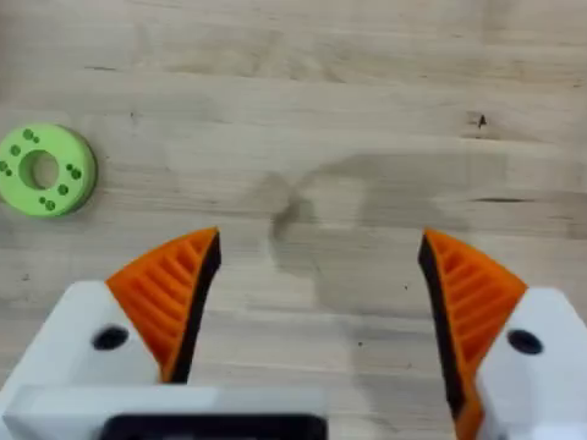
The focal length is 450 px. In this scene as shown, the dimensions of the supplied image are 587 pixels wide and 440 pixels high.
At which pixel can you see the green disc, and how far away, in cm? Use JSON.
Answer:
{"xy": [47, 169], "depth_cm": 43.9}

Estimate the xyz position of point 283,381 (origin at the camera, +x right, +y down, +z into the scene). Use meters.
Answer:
(-0.010, 0.160, 0.444)

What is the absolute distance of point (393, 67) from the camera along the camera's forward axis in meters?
0.425

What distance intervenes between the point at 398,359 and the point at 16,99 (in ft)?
1.482

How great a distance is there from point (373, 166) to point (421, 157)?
47mm

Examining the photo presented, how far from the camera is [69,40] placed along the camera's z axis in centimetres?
43.6

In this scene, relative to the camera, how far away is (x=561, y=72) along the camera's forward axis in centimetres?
41.9

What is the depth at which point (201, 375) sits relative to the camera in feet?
1.466

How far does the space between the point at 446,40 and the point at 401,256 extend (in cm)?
21.1

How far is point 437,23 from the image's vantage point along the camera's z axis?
42.1 centimetres

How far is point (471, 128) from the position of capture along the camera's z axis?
425mm

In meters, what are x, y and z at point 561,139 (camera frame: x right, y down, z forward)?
(0.258, -0.077, 0.422)

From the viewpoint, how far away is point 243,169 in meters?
0.435

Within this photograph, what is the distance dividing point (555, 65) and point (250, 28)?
0.967ft

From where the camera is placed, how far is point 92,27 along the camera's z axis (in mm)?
434
